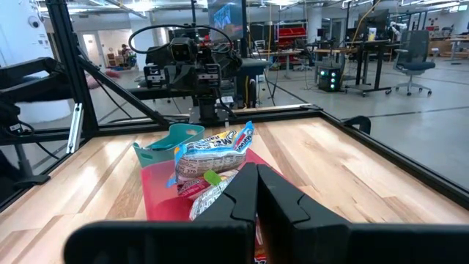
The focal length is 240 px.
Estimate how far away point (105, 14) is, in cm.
428.7
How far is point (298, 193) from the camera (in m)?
0.074
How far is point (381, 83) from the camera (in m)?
4.849
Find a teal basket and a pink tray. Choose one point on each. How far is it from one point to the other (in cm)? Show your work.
Teal basket: at (186, 129), depth: about 59.9 cm
Pink tray: at (171, 210), depth: about 37.7 cm
Difference across the image: about 13.3 cm
Depth difference = 59.9 - 37.7 = 22.2 cm
Distance = sqrt(difference across the image^2 + depth difference^2) = sqrt(13.3^2 + 22.2^2) = 25.9 cm
